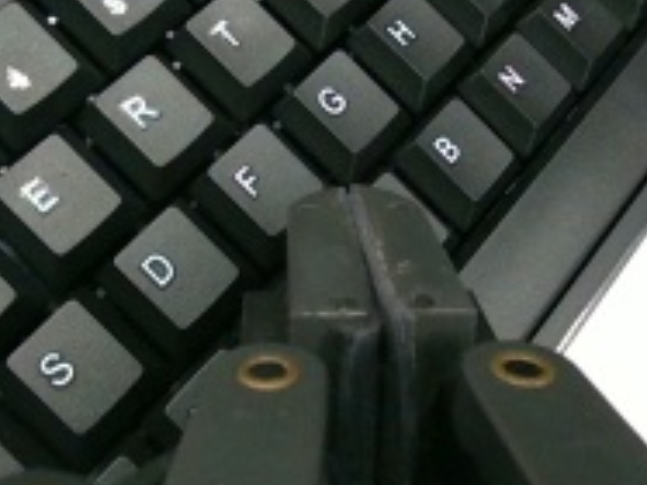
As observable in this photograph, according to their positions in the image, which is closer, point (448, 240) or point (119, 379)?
point (119, 379)

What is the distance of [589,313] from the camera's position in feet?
0.436

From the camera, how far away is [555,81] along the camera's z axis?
0.133 m

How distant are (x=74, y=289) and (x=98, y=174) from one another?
0.016 m

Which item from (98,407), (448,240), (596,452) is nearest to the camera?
(596,452)

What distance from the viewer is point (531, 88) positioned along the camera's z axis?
0.131 metres

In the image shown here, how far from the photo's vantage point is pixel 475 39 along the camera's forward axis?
13.1cm

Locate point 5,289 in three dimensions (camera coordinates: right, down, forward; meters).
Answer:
(-0.042, 0.006, 0.098)

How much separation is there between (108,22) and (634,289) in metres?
0.110

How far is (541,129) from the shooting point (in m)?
0.131

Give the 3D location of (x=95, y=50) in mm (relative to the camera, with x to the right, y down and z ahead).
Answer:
(-35, -29, 111)

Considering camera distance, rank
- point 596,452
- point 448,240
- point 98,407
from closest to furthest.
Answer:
point 596,452 < point 98,407 < point 448,240

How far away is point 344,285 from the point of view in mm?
80

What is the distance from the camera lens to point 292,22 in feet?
0.399

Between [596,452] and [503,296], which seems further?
[503,296]

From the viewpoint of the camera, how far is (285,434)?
6.3 cm

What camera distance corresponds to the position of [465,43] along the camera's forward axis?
0.129 meters

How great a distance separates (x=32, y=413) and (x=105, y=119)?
42 mm

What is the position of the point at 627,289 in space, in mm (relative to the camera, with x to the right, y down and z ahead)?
(59, 9, 151)

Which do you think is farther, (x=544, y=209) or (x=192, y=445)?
(x=544, y=209)

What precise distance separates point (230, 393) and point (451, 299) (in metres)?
0.024

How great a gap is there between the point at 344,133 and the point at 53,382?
5.6cm
